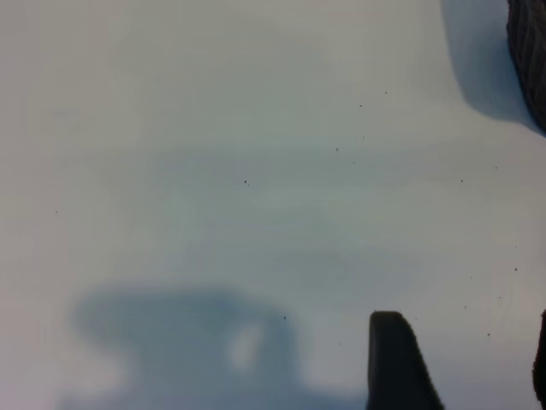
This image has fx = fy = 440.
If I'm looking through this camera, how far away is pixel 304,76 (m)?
about 0.420 m
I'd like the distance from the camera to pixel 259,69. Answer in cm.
about 42.5 cm
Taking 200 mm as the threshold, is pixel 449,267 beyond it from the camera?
yes
